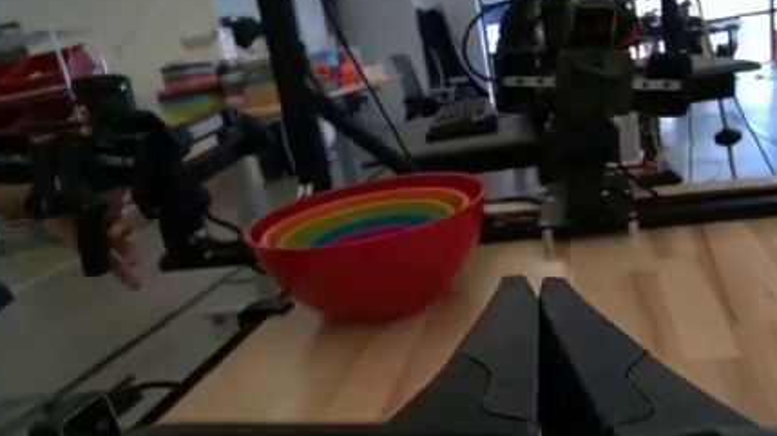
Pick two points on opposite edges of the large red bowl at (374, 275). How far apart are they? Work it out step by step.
Physical span ~ 20.9 cm
Opposite edges: (265, 271), (479, 232)
Span in pixels = sqrt((479 - 265)**2 + (271 - 232)**2) = 218 px
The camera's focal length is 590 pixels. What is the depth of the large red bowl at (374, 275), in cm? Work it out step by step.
Depth = focal length * physical span / span in pixels = 590 * 20.9 / 218 = 56.6 cm
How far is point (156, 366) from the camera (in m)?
2.242
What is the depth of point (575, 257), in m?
0.688
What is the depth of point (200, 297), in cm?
294.5
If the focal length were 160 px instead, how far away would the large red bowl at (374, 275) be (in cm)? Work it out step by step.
Depth = focal length * physical span / span in pixels = 160 * 20.9 / 218 = 15.3 cm
